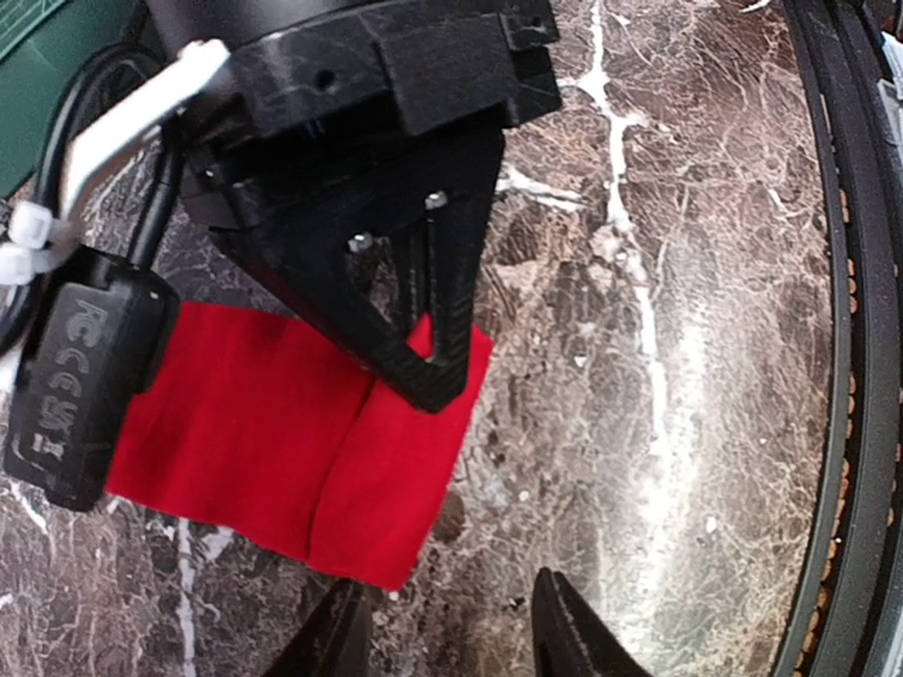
Say whether the red fabric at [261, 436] is less than 7.3 cm from the pincer tips. (yes/no) no
